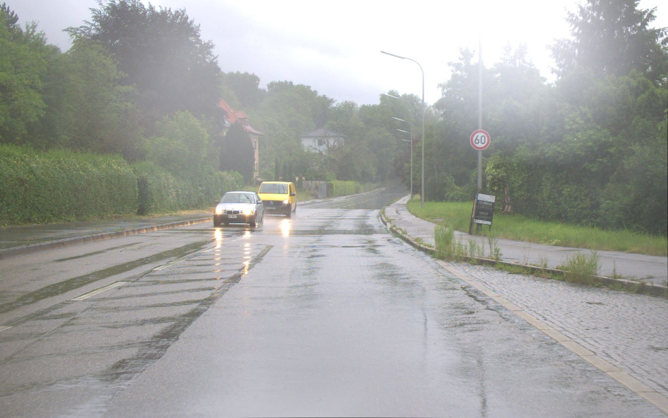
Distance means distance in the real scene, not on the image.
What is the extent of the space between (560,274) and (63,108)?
1336 inches

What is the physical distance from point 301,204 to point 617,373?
176 feet

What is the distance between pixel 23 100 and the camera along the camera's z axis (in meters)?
49.7

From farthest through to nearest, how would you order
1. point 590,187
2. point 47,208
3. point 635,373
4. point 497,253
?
1. point 47,208
2. point 590,187
3. point 497,253
4. point 635,373

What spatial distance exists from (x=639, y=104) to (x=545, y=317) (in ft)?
77.1

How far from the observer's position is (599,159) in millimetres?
36416

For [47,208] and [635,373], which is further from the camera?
[47,208]

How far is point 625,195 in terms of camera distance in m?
33.7

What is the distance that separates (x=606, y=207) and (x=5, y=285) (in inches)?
935

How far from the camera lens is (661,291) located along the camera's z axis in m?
17.8

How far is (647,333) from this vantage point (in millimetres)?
12482

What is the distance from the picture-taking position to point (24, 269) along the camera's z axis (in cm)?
2015

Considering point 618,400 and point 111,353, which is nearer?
point 618,400

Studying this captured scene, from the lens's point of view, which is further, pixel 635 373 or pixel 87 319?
pixel 87 319

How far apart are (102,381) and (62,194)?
33660mm

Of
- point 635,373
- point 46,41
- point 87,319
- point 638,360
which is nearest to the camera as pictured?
point 635,373

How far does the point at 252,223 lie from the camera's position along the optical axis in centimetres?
4706

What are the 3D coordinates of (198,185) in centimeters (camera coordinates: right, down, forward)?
(-747, -105, 6668)

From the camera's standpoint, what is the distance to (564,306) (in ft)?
50.1

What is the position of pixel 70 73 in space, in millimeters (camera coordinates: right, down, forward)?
(-10912, -5432, 49849)

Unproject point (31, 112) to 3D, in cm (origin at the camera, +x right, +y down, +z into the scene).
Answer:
(-1265, -386, 5015)

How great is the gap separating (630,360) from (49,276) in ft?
36.1

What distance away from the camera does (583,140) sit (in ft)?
121
